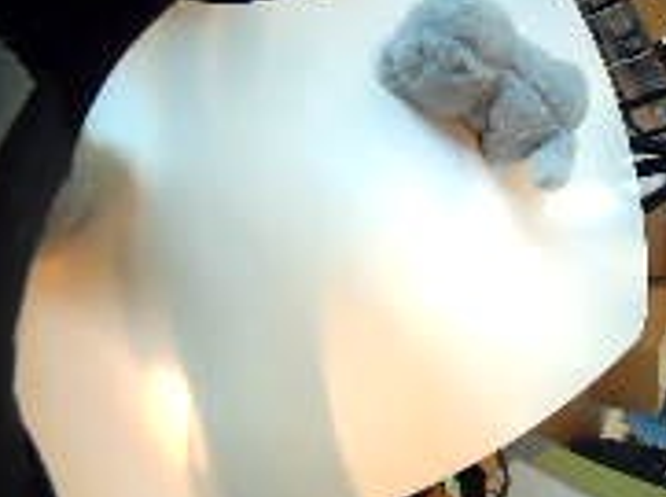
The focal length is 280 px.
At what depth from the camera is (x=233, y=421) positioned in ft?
0.40

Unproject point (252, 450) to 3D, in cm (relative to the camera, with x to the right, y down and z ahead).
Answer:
(-4.7, 10.5, 12.1)

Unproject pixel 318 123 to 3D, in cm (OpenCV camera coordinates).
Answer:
(-0.9, -6.6, 14.3)

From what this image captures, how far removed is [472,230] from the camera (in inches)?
6.00

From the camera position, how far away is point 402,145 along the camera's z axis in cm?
15.0

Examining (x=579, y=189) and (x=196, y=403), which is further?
(x=579, y=189)

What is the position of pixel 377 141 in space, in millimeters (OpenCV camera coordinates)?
(23, -59, 147)

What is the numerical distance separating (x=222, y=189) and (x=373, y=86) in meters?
0.10

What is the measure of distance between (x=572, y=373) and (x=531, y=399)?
55mm

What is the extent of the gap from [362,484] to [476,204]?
0.18 metres

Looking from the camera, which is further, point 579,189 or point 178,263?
point 579,189

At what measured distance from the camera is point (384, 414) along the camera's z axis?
0.436 feet

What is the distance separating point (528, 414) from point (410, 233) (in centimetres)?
16.3

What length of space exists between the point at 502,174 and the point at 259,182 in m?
0.15

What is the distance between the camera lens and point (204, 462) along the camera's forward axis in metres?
0.12

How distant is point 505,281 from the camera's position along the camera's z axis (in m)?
0.15

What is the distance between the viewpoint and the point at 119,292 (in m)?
0.12

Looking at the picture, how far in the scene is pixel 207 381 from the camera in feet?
0.40

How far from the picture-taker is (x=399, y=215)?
0.14 m

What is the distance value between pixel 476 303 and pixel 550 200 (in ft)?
0.35
